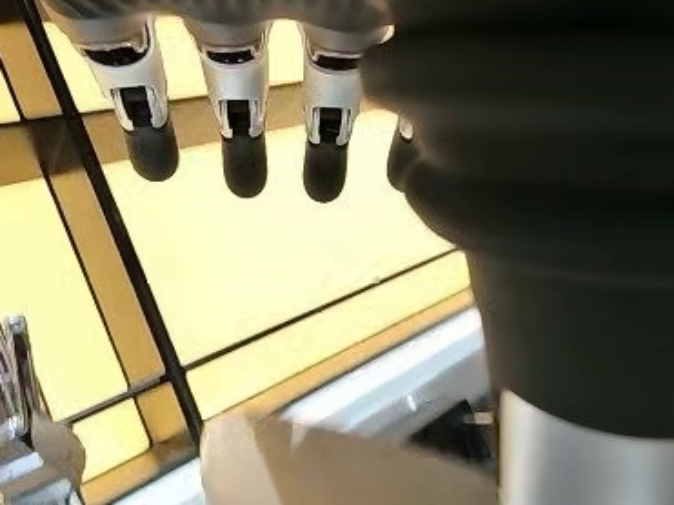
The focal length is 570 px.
Prompt: Compute the depth of pixel (327, 126) in camera coordinates.
[A] 0.17 metres
[B] 0.36 metres
[C] 0.75 metres
[D] 1.56 metres
Response: [A]

Prompt: Compute the depth of pixel (188, 8) in camera coordinates.
[A] 0.14 metres
[B] 0.09 metres
[C] 0.05 metres
[D] 0.23 metres
Response: [B]

Prompt: Compute the depth of pixel (654, 487) in camera coordinates.
[A] 0.10 metres
[B] 0.21 metres
[C] 0.15 metres
[D] 0.07 metres
Response: [D]

Prompt: Compute the depth of pixel (609, 318) in camera coordinates.
[A] 0.06 metres
[B] 0.12 metres
[C] 0.22 metres
[D] 0.04 metres
Response: [A]

